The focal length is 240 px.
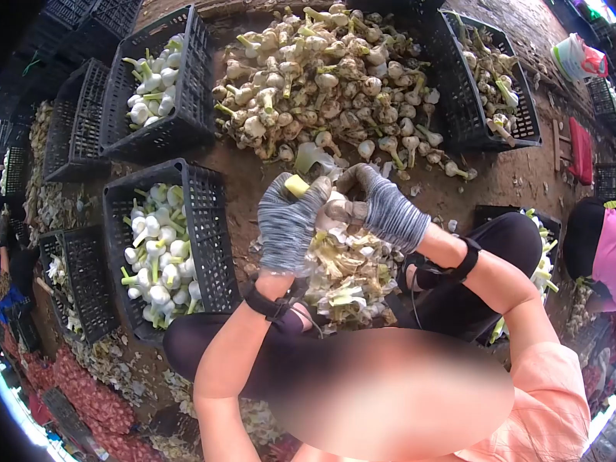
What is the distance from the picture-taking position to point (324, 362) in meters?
0.713

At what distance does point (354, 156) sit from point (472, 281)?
50.8 cm

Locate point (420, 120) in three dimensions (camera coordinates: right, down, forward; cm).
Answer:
(36.3, -36.6, 65.4)

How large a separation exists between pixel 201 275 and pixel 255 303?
27.9 centimetres

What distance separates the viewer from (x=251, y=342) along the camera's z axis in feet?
0.893

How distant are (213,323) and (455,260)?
347 mm

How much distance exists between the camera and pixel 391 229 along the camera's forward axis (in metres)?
0.252

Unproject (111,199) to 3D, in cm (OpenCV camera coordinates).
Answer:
(-54.7, -8.7, 48.2)

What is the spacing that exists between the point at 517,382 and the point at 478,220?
0.709 m

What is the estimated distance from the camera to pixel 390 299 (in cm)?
55.6

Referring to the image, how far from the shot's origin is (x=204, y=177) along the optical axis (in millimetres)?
558

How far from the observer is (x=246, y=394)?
69.7 cm

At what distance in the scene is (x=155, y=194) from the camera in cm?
56.0

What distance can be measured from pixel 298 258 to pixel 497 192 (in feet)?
2.885

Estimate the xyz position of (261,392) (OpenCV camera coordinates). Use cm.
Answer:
(-17.9, 57.8, 69.9)

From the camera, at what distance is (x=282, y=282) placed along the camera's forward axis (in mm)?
268

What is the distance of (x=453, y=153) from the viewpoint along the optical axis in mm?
657
